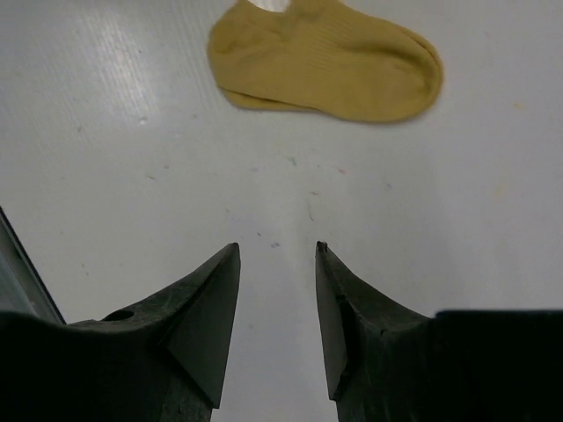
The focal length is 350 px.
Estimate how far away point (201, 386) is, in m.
0.089
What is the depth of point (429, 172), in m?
0.280
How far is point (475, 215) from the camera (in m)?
0.293
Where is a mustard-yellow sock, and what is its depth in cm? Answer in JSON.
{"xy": [340, 61], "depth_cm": 24.5}
